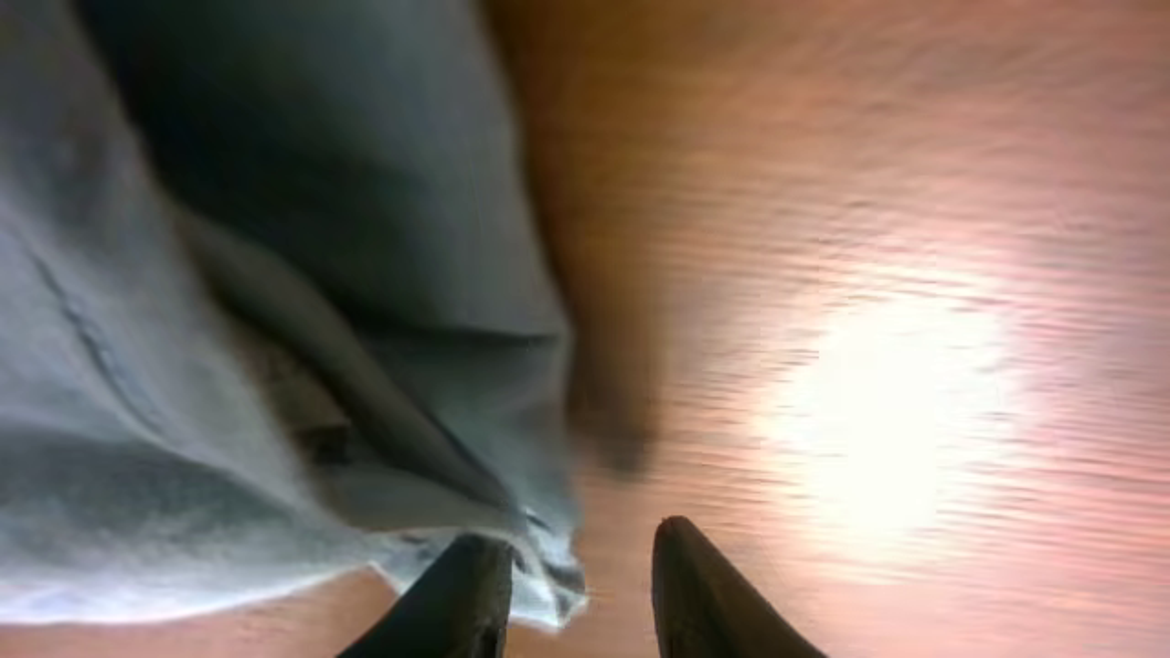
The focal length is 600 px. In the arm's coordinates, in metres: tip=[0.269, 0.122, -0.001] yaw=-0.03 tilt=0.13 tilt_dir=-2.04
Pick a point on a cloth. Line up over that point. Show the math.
Cloth: at (302, 192)
Spot straight below the gripper: (581, 502)
Offset right in the picture ≈ -0.036 m
Offset up in the picture ≈ 0.055 m
Picture right, in the arm's axes = (cos(yaw), sin(yaw)) = (cos(-0.03), sin(-0.03)) = (1.000, -0.030)
Picture up, in the arm's axes = (-sin(yaw), cos(yaw)) = (0.030, 1.000)
Move = offset right × picture right + offset up × picture up = -0.036 × (1.000, -0.030) + 0.055 × (0.030, 1.000) = (-0.034, 0.056) m
New position = tip + move = (0.269, 0.122) + (-0.034, 0.056) = (0.235, 0.178) m
Distance to move = √((-0.034)² + 0.056²) = 0.066 m
Lined up already (within 0.02 m)? 0.066 ≥ 0.02, so no
